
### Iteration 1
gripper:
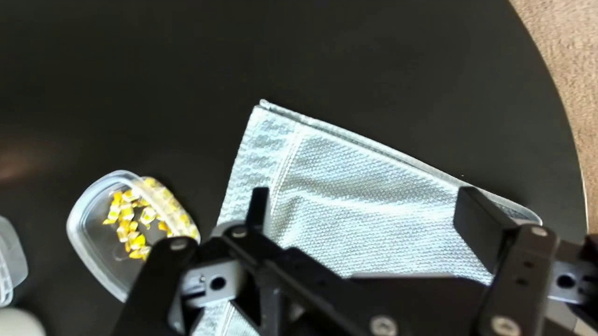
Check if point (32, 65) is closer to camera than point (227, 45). no

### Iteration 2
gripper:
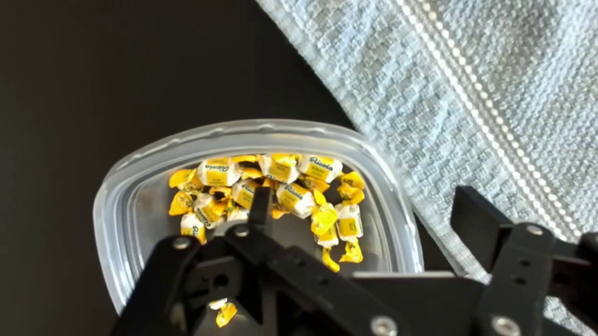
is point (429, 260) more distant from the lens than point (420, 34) yes
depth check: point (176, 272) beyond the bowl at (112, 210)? no
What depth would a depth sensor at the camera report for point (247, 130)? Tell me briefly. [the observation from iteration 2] It's 17.1 cm away.
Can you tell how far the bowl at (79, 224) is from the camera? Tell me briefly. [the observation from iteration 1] 48.1 cm, roughly.

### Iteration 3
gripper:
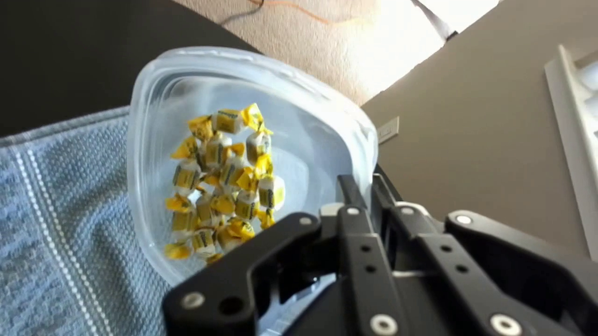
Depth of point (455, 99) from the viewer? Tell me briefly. Depth: 109.4 cm.
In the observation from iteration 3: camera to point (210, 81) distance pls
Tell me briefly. Point (210, 81) sits about 19.6 cm away.
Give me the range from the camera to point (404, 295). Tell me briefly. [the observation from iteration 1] It's about 8.9 cm away.
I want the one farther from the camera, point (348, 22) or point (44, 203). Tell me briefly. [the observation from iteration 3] That's point (348, 22).
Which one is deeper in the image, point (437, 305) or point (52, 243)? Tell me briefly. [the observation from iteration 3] Point (52, 243) is further.
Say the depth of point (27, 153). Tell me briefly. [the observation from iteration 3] It's roughly 27.6 cm from the lens.
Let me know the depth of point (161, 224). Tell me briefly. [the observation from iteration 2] Its depth is about 22.2 cm.
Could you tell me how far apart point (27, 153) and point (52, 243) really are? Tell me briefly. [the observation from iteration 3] 7.7 cm
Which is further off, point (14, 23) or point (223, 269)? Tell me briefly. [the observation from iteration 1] My answer is point (14, 23).
